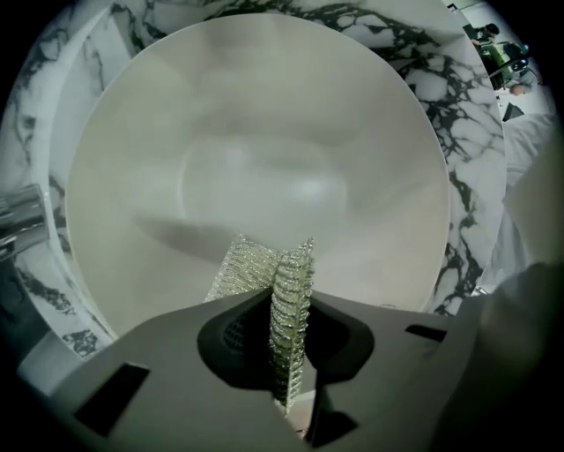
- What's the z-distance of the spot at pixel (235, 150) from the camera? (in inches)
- Roughly 5.2 in
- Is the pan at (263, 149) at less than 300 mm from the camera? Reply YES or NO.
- YES
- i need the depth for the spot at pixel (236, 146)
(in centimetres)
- Roughly 13.0 cm
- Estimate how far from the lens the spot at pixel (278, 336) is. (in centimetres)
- Roughly 7.2 cm
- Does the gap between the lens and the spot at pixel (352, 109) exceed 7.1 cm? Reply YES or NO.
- YES
